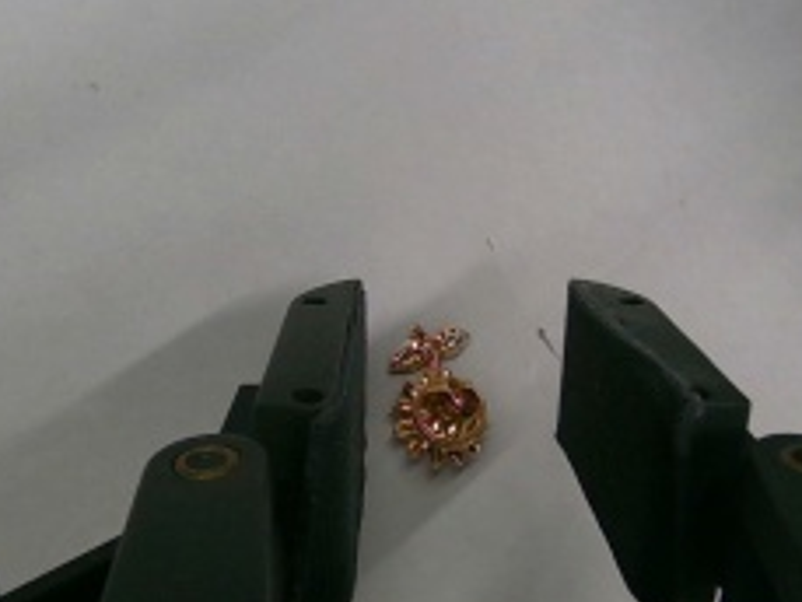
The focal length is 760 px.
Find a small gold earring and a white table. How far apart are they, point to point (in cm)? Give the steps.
Small gold earring: at (436, 400), depth ~ 11.5 cm
White table: at (22, 131), depth ~ 10.3 cm
Gap across the image ~ 6.8 cm
Depth gap = 11.5 - 10.3 = 1.2 cm
Straight-line distance = sqrt(gap across the image**2 + depth gap**2) = sqrt(6.8**2 + 1.2**2) = 6.9 cm
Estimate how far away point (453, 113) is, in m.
0.129
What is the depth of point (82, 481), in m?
0.097
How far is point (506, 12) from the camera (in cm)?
13.7
